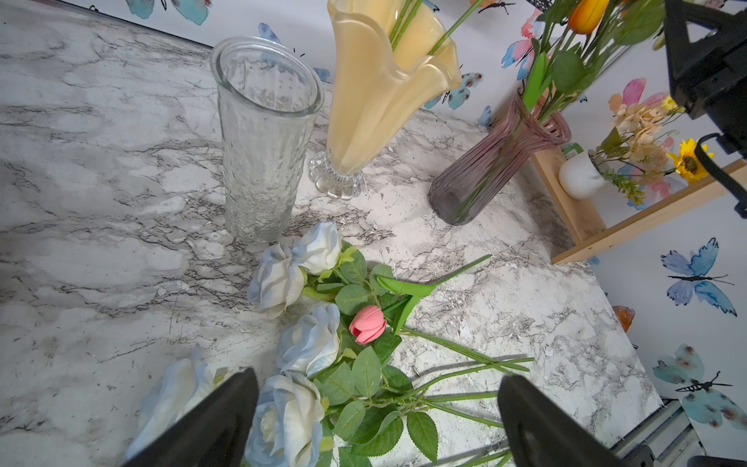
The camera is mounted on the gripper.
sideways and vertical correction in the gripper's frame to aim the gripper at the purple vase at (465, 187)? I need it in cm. right by 14.0 cm and down by 3.2 cm
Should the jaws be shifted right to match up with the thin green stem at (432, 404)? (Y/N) Y
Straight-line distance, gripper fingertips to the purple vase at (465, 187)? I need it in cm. 37.0 cm
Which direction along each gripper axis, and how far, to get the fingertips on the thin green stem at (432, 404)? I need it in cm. right by 6.8 cm, down by 23.2 cm and forward by 14.1 cm
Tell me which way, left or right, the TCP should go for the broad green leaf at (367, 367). left
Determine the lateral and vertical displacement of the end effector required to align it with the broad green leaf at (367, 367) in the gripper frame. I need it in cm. left by 1.0 cm and down by 14.2 cm
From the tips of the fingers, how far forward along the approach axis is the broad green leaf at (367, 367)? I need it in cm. 12.0 cm
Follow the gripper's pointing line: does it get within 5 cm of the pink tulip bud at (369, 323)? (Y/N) N
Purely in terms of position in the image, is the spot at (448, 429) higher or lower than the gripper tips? lower
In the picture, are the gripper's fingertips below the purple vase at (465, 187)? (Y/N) Y
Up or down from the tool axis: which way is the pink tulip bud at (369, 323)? down
